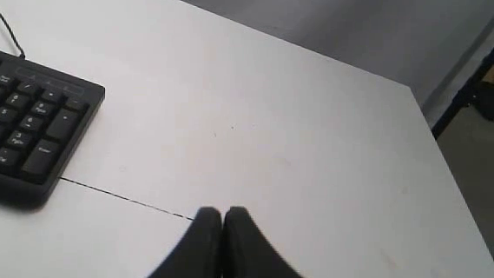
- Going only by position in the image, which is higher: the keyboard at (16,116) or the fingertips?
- The keyboard at (16,116).
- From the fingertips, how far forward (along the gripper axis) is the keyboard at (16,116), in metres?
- About 0.204 m.
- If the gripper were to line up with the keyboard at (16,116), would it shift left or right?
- Left.
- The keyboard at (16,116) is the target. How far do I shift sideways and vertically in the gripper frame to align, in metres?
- Left 0.145 m, then down 0.021 m.
